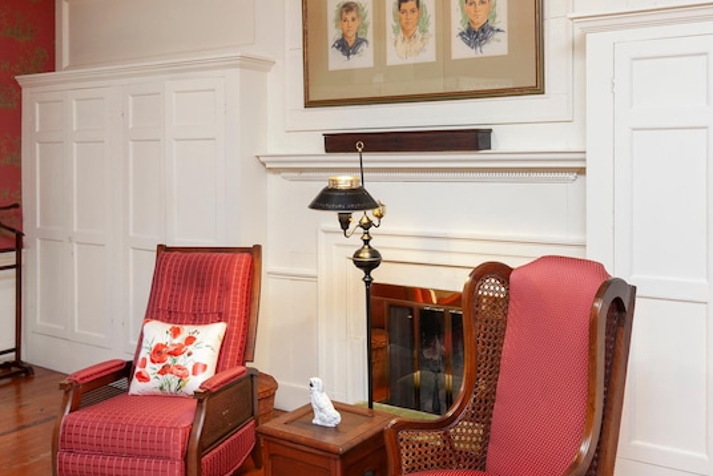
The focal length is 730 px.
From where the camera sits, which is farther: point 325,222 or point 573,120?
point 325,222

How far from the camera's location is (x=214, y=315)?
3.36 metres

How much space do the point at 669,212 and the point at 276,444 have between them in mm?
1677

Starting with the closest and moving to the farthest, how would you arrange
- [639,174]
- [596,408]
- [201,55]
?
[596,408] < [639,174] < [201,55]

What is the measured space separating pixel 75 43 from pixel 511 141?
3.31 m

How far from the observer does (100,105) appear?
455cm

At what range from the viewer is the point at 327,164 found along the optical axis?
3.77 metres

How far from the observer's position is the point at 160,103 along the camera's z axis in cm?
421

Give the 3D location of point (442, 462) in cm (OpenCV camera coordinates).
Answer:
(27, 71, 232)

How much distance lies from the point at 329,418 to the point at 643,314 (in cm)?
124

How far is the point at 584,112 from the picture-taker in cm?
308

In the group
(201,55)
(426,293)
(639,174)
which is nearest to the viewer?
(639,174)

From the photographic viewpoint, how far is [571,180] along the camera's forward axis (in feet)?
10.2

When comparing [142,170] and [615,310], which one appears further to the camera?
[142,170]

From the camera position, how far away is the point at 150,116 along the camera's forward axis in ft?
14.0

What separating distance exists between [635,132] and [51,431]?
10.5 ft

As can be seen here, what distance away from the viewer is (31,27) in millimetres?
5078

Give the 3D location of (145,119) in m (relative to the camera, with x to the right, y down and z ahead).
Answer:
(-1.23, -0.69, 4.29)

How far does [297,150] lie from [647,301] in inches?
79.8

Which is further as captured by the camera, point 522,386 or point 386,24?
point 386,24

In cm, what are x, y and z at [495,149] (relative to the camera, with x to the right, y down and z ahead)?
(64, -40, 334)

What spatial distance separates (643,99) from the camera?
2712 mm

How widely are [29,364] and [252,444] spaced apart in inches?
98.6
